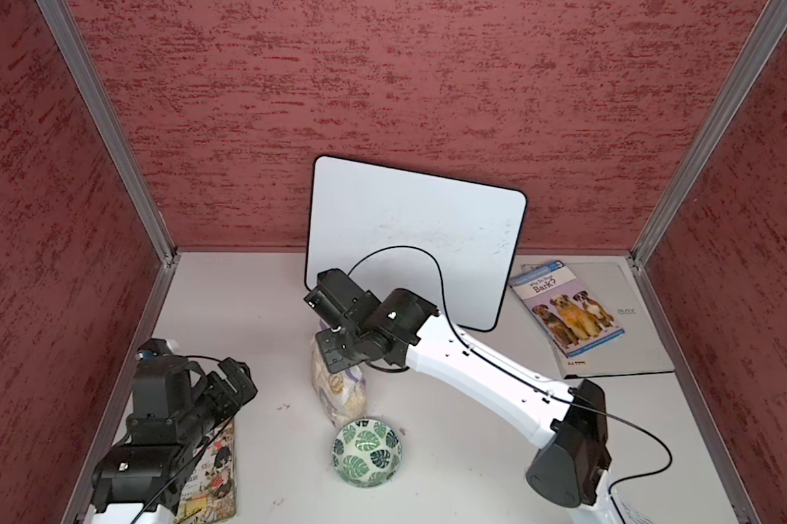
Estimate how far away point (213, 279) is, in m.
1.18
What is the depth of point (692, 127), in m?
1.01
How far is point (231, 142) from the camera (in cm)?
104.0
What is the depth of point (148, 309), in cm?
118.3
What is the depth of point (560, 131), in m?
1.02
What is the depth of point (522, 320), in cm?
109.7
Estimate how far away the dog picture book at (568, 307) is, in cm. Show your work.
Real size ~ 21.4 cm
Endpoints: (539, 269), (596, 345)
Apparent size = sqrt((596 - 539)**2 + (345 - 269)**2) = 95 px
Focal length ~ 500 px
Depth = focal length * real size / apparent size = 500 * 21.4 / 95 = 112.6 cm
